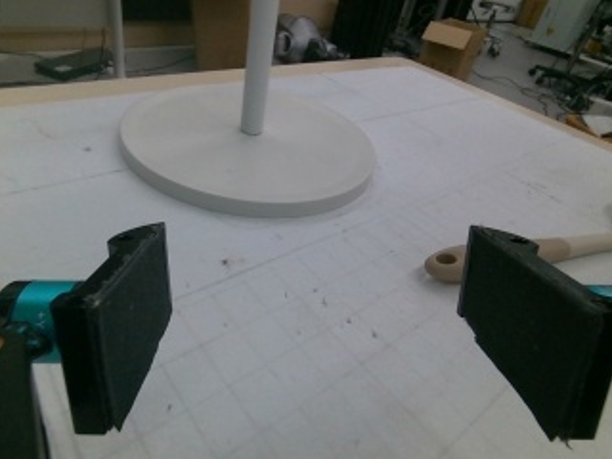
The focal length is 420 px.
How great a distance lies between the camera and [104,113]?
34.7 centimetres

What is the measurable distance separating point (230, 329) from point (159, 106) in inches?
9.47

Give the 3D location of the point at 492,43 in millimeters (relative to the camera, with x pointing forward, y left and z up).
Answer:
(4146, -1802, 1811)

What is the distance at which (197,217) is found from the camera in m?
0.26

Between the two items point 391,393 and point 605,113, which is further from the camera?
point 605,113

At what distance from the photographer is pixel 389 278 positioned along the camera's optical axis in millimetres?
251

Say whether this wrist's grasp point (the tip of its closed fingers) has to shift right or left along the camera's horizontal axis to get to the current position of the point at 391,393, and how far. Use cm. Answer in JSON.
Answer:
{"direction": "right", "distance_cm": 3.7}

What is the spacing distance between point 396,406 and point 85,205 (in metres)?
0.21

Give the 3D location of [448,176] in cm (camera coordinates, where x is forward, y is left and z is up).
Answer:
(37.3, -12.4, 4.6)

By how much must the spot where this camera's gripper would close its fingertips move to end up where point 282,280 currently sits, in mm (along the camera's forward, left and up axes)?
(118, 15, -21)

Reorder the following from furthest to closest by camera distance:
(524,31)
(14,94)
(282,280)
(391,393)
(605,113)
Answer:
1. (524,31)
2. (605,113)
3. (14,94)
4. (282,280)
5. (391,393)

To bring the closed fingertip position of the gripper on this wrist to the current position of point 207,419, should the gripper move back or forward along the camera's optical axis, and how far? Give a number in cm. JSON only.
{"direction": "forward", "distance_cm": 4.8}

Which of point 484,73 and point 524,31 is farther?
point 524,31

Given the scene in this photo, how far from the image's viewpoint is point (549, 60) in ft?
13.79

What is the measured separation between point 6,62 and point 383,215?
7.929 ft

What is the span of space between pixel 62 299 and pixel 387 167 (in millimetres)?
326

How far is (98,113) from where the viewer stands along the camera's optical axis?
345mm

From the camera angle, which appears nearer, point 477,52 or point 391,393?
point 391,393

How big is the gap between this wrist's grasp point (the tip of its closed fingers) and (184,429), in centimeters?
9.6

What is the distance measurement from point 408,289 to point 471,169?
0.645ft

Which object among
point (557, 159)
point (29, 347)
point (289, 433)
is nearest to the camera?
point (29, 347)

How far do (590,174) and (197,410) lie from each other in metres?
0.44

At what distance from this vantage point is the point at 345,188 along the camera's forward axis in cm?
30.4

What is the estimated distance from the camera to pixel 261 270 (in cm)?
23.4

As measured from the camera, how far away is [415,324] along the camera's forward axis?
226 millimetres

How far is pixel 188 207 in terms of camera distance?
26.8 cm

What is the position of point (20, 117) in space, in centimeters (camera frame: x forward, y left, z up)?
(31.7, 23.0, 9.0)
